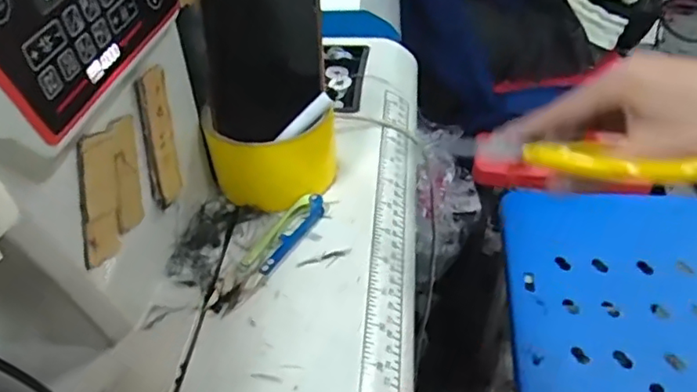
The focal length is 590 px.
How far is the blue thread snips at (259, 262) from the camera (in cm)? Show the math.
Endpoints: (321, 195), (213, 313)
True size ≈ 10.0 cm
Size in pixels = sqrt((321 - 213)^2 + (313 - 195)^2) = 160 px
Depth = focal length * true size / size in pixels = 590 * 10.0 / 160 = 36.9 cm
